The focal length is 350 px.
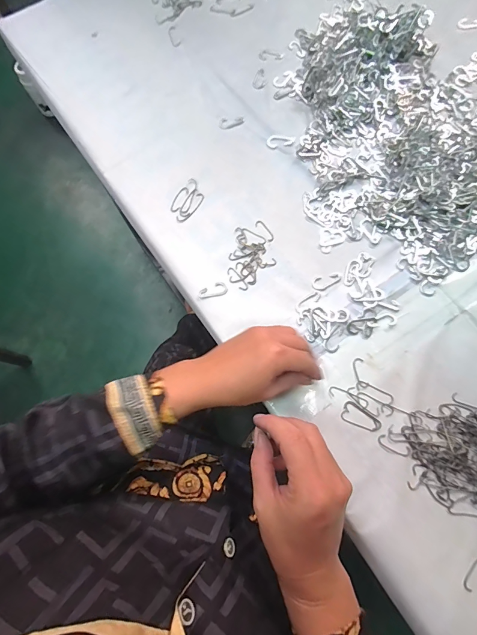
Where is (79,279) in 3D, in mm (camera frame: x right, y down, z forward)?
(-619, -149, 1346)

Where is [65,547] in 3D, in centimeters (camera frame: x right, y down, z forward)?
(-11.0, 14.7, 22.0)

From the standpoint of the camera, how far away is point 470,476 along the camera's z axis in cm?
36.2

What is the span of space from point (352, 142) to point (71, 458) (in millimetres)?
525

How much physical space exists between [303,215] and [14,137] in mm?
1710

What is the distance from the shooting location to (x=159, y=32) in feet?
1.916

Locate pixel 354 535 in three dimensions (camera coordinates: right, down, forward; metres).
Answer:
(0.122, 0.228, 0.362)

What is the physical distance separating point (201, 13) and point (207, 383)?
2.159 feet

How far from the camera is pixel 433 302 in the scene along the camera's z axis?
1.389 feet

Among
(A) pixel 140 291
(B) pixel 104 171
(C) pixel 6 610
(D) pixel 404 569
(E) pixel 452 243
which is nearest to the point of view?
(C) pixel 6 610

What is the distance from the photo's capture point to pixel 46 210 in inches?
57.81

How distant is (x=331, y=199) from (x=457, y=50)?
35.9 cm

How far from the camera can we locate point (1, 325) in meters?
1.274

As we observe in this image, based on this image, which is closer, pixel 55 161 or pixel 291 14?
pixel 291 14

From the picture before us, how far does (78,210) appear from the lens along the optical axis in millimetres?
1461

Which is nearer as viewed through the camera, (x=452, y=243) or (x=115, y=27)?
(x=452, y=243)

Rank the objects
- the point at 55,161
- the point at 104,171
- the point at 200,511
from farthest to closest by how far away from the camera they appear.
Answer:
1. the point at 55,161
2. the point at 104,171
3. the point at 200,511

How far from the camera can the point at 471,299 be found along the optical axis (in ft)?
1.384

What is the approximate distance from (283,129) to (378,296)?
28.5cm

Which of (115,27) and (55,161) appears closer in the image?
(115,27)

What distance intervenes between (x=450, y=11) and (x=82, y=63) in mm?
621

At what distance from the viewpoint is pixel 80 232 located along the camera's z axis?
4.744ft

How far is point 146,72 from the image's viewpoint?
1.825ft
